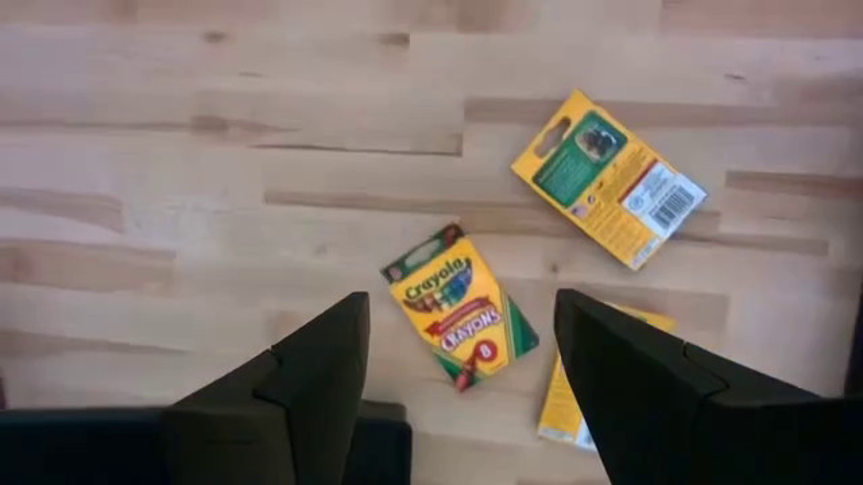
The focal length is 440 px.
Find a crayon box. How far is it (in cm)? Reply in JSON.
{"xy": [460, 306], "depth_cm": 33.0}
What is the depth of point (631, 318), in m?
0.09
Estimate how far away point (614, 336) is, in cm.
8.3
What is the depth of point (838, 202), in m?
0.29
